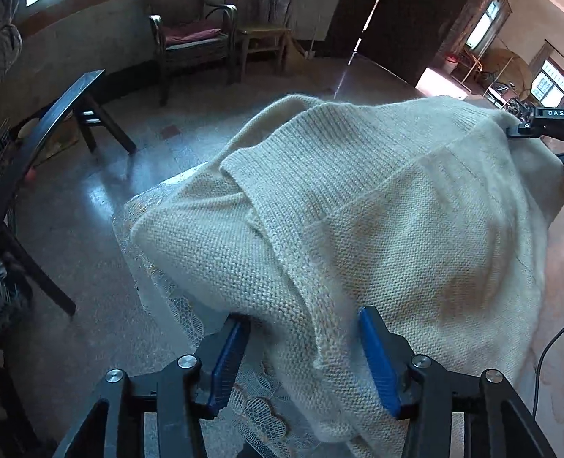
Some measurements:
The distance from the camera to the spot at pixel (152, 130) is 1.27 m.
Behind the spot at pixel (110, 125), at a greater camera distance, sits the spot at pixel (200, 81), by 0.64 m.
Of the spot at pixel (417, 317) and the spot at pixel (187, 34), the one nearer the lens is the spot at pixel (417, 317).
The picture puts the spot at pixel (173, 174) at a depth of 1.13 m.
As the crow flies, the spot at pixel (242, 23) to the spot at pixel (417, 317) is 2.13 m.
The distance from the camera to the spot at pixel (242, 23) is 1.48 m.
